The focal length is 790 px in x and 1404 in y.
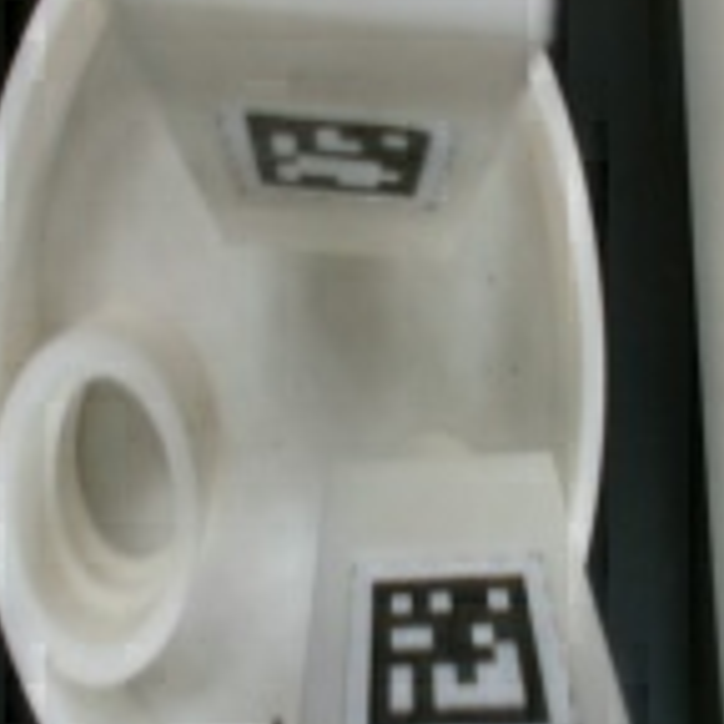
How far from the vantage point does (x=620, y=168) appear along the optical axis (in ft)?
0.51

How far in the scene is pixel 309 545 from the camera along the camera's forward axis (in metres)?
0.15

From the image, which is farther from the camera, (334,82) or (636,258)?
(636,258)

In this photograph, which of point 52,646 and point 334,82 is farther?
point 52,646

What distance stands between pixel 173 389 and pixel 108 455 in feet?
0.09

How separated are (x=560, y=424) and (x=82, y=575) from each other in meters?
0.09

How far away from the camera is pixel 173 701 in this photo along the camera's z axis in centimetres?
15.5

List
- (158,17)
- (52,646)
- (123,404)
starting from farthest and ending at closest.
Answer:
(123,404) > (52,646) > (158,17)

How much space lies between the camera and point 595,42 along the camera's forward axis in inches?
6.05

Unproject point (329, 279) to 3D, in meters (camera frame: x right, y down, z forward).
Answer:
(-0.006, -0.009, 0.150)

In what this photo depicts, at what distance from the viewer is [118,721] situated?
5.73 inches

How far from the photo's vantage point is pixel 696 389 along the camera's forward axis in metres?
0.16

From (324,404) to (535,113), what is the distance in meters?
0.05

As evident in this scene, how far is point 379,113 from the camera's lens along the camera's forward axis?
0.08 m

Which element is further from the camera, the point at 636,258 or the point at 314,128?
the point at 636,258

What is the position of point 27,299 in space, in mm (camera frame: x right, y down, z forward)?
(-58, -6, 143)

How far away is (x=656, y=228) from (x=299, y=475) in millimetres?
77

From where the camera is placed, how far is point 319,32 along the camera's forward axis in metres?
0.07

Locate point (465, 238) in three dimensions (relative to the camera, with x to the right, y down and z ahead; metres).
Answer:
(0.019, -0.013, 0.149)

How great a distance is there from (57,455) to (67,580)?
13 mm

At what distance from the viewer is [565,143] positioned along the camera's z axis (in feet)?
0.41

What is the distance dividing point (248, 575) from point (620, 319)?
8.0 cm

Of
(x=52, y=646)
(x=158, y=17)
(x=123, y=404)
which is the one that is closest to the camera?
(x=158, y=17)
